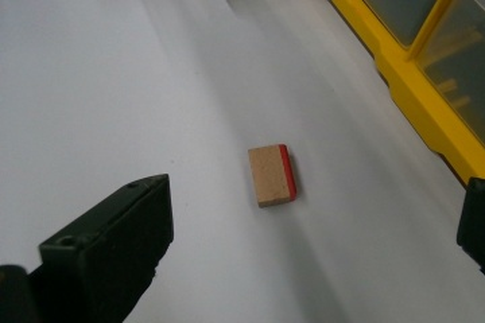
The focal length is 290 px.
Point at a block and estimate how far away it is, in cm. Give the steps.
Position in the image: (271, 175)
Edges: (267, 145), (278, 203)
Apparent span = √((278 − 267)² + (203 − 145)²) = 59 px
Physical span ≈ 3.7 cm
Depth = focal length × physical span ÷ apparent span = 290 × 3.7 ÷ 59 = 18.2 cm
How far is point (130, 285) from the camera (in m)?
0.067
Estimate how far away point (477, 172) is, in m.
0.172
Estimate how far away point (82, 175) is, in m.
0.194
